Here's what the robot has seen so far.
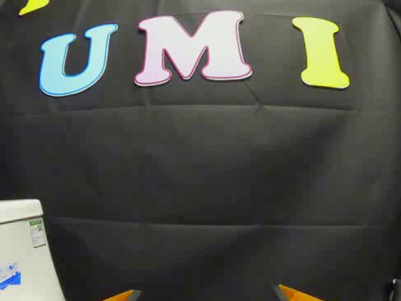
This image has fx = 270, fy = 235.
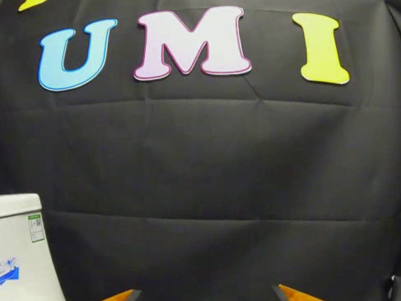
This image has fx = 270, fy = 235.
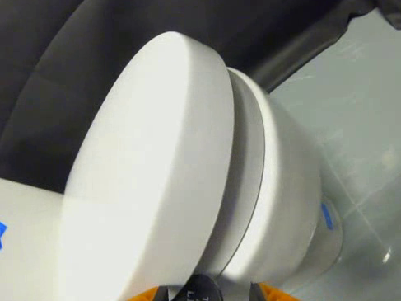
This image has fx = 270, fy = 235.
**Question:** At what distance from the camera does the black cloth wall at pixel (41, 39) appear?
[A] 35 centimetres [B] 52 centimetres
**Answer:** B

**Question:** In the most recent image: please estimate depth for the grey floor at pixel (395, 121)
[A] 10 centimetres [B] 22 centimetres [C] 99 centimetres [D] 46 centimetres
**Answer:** D

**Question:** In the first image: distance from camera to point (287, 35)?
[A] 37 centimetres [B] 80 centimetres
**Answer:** B

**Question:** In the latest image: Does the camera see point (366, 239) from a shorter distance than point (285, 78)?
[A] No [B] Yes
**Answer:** B

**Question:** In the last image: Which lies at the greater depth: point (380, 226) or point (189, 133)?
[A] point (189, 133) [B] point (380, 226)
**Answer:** B

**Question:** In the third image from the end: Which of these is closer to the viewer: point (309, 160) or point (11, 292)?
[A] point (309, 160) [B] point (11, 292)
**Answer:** B

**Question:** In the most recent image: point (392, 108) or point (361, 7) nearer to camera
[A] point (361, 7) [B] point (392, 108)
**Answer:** B

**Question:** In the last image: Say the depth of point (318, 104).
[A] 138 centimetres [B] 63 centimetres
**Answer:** B

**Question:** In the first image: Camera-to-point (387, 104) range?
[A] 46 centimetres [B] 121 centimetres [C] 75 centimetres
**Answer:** C

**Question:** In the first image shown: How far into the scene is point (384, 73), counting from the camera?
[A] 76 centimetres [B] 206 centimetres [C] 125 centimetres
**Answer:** A

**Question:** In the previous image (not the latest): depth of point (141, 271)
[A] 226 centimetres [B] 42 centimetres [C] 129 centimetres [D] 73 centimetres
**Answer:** D

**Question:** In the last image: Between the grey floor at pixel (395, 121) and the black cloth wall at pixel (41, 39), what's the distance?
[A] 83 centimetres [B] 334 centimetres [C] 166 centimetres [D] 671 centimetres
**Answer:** A

